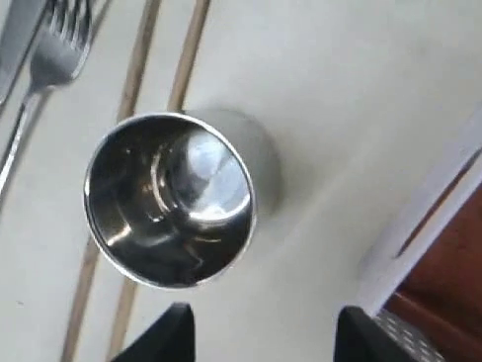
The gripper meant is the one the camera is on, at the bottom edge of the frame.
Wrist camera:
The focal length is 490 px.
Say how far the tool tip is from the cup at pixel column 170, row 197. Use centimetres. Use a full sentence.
The cup at pixel column 170, row 197 lies roughly 15.1 centimetres from the fingertips.
